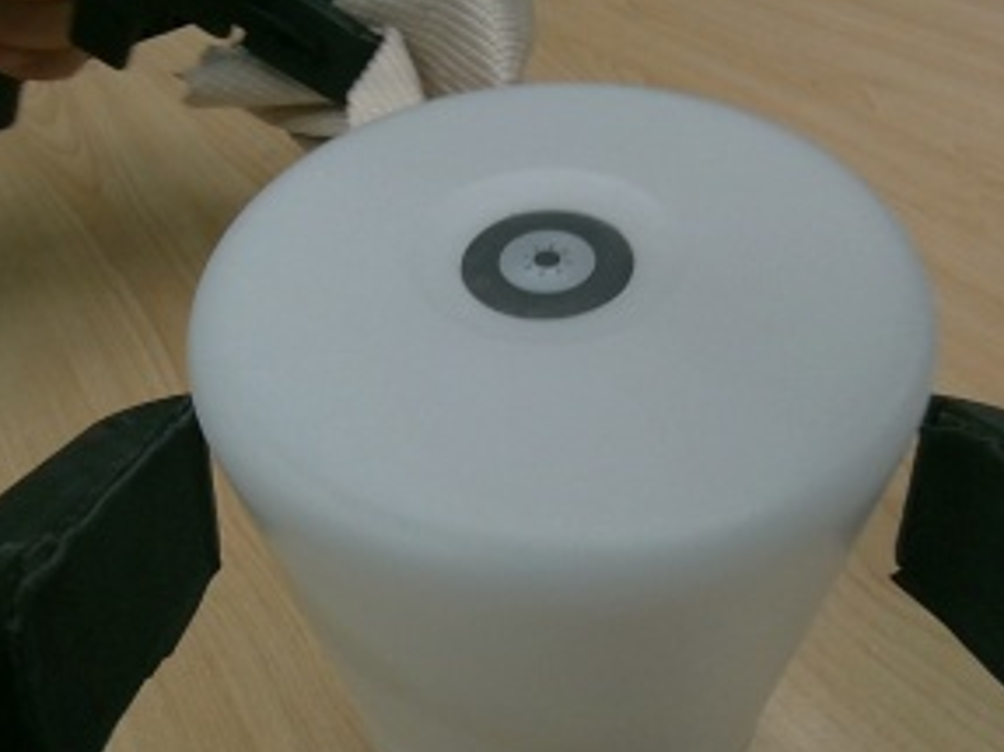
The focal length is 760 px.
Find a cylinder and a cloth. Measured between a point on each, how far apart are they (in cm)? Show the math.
Cylinder: at (554, 389), depth ~ 6.5 cm
Cloth: at (449, 26), depth ~ 22.1 cm
Gap in the image plane ~ 10.4 cm
Depth gap = 22.1 - 6.5 = 15.6 cm
Distance = sqrt(gap in the image plane**2 + depth gap**2) = sqrt(10.4**2 + 15.6**2) = 18.7 cm
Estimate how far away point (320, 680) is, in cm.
17.7
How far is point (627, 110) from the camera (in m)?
0.088
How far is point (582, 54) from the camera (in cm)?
37.4
